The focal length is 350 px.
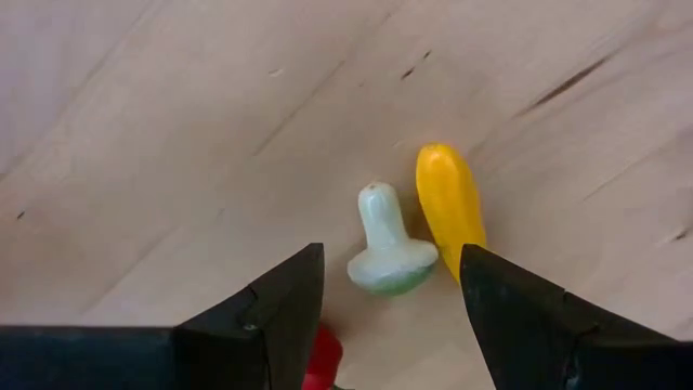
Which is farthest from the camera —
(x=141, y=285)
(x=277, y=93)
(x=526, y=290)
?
(x=141, y=285)

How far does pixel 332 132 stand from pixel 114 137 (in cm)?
6.7

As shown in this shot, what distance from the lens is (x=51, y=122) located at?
0.102 m

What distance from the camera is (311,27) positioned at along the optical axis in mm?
100

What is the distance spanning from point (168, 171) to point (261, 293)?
0.208 feet

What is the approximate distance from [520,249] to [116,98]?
0.150m

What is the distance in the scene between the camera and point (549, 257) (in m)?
0.143

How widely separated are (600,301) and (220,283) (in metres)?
0.164

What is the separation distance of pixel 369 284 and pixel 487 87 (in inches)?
2.89

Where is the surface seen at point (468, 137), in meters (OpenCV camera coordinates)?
(0.040, -0.021, 0.118)

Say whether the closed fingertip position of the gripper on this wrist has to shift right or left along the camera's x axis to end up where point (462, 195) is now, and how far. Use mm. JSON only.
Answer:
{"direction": "right", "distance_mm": 25}

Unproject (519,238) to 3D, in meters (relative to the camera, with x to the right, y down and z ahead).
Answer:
(0.067, 0.016, 0.137)

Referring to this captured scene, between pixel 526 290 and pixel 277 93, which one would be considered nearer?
pixel 526 290

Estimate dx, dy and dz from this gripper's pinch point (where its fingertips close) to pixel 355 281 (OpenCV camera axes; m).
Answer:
(-0.008, 0.008, 0.005)

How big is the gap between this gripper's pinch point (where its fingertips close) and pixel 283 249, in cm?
3.9

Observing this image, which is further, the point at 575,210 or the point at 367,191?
the point at 575,210

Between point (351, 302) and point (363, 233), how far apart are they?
3.2 centimetres

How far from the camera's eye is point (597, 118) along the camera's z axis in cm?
12.1

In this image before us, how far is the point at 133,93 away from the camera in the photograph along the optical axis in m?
0.101

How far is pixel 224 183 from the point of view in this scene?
0.378ft

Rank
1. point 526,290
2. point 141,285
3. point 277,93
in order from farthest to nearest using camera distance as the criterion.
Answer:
point 141,285 > point 277,93 > point 526,290

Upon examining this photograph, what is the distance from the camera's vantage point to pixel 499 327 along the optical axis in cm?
7.0

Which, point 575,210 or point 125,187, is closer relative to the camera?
point 125,187

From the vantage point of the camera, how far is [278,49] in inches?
3.97

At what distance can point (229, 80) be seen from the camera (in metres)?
0.103

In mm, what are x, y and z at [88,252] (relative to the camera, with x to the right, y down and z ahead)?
(-91, 19, 120)

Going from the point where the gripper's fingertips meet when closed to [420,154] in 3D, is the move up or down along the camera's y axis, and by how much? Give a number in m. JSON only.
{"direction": "up", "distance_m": 0.033}
